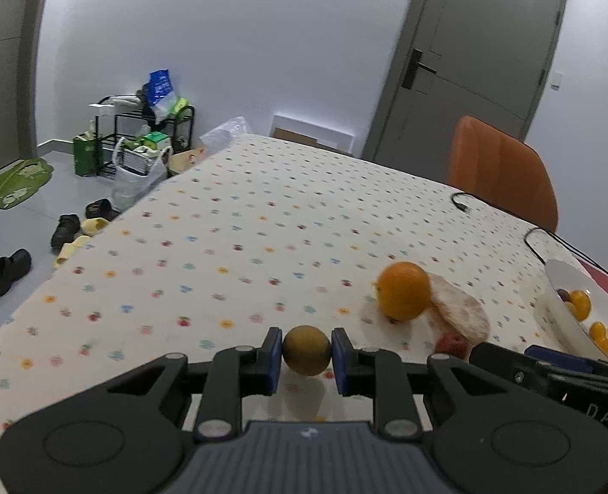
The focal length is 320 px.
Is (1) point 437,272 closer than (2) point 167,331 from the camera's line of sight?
No

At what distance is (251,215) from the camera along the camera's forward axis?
0.996ft

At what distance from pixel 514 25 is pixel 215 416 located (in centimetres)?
208.7

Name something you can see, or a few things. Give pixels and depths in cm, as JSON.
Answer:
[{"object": "small round yellow-brown fruit", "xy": [306, 350], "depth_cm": 13.2}, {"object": "small dark red fruit", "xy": [453, 343], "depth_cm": 19.2}, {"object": "cluttered rack", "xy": [141, 137], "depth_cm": 150.9}, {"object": "pale peeled fruit", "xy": [462, 310], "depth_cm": 22.3}, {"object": "white bowl", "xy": [562, 312], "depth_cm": 23.8}]

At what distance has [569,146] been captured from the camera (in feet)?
3.551

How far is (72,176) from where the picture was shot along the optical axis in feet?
5.644

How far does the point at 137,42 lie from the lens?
1.496 m

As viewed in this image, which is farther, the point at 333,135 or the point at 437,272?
the point at 333,135

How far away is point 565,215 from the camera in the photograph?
107.9 cm

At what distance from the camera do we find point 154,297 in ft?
0.621

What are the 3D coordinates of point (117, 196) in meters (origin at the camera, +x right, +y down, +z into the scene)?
(-1.019, -0.287, 1.518)

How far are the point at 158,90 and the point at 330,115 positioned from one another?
3.180ft

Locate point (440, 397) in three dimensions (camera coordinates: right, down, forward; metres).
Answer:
(0.039, 0.042, 0.077)

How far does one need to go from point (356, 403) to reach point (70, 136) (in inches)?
104.78

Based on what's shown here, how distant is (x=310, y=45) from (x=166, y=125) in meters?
0.923

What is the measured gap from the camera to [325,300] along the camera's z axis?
0.229 metres

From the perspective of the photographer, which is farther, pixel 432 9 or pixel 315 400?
pixel 432 9

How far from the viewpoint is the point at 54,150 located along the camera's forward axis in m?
1.923
